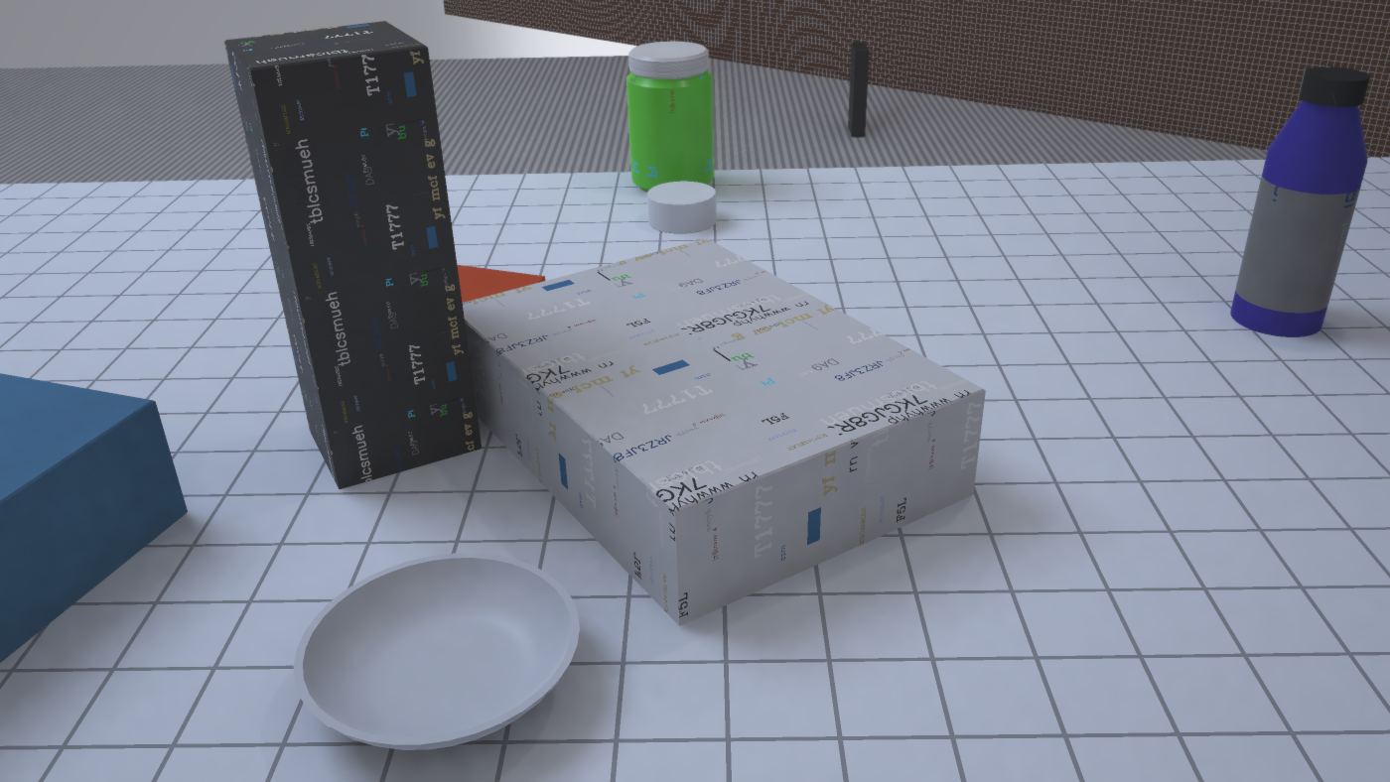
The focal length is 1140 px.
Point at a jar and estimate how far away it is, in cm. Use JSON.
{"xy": [670, 114], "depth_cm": 81.8}
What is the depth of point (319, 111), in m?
0.44
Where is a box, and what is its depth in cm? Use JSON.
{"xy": [360, 242], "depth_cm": 47.3}
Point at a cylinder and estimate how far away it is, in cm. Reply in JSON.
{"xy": [681, 206], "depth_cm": 77.6}
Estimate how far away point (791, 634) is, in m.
0.43
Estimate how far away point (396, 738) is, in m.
0.36
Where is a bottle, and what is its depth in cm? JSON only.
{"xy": [1304, 207], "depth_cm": 59.5}
